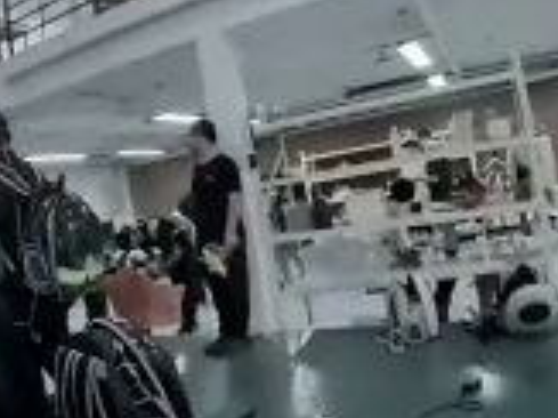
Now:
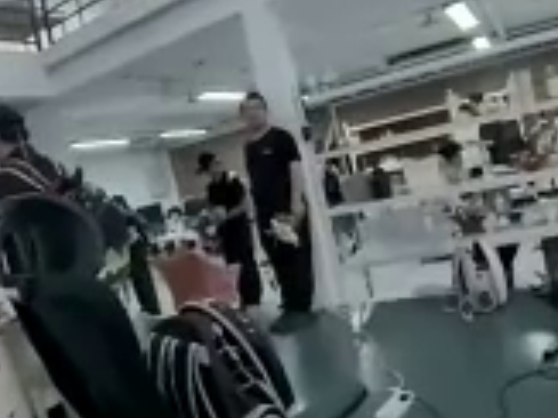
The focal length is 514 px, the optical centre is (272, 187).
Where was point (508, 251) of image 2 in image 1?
[446, 285]
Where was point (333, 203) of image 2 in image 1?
[278, 231]
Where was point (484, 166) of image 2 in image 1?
[424, 201]
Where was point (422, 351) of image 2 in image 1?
[350, 379]
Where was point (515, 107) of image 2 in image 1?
[458, 146]
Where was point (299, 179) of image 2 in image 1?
[238, 208]
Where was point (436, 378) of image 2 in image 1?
[356, 406]
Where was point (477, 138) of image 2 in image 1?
[423, 174]
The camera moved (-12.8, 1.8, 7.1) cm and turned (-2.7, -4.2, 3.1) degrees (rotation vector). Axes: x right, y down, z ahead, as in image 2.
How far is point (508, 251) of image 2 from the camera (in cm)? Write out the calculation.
Same point in image 1: (446, 285)
Lens distortion: too large to triangulate
Estimated depth ≈ 345.7 cm
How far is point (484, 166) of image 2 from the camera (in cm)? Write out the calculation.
Same point in image 1: (424, 201)
Lens distortion: too large to triangulate
Estimated depth ≈ 348.6 cm
